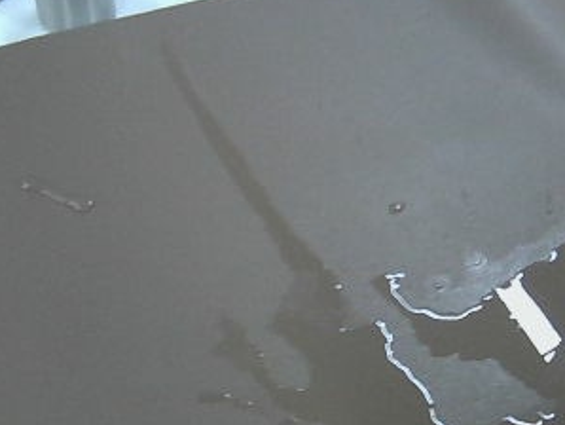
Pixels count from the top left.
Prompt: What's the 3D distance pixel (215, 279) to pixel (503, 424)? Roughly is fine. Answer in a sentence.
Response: It comes to 15 cm.

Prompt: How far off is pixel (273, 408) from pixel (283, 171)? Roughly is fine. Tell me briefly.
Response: approx 14 cm

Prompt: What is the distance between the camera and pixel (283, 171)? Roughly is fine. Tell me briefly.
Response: Roughly 46 cm.

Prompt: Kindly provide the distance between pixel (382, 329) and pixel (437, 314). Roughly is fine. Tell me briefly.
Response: Around 3 cm, point to point.

